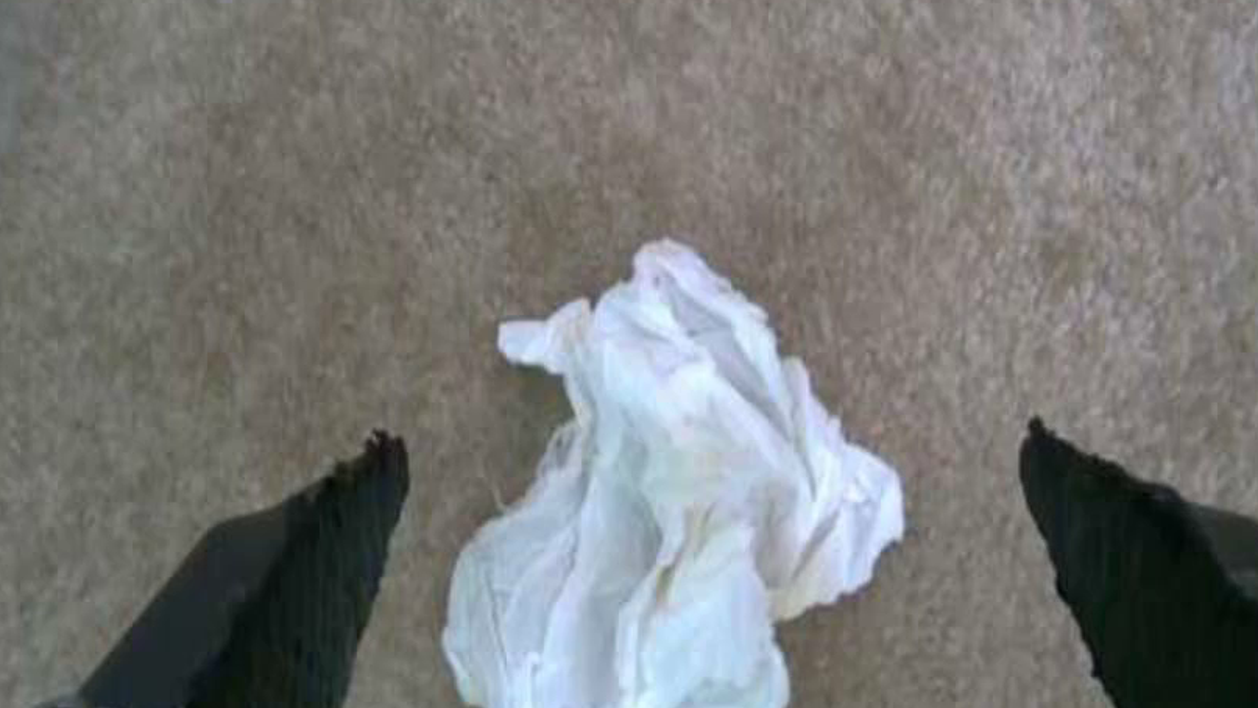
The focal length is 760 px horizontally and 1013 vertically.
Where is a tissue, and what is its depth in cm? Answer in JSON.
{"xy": [663, 637], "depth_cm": 15.9}
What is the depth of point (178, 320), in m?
0.219
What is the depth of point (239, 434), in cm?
21.1
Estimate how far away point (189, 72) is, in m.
0.232
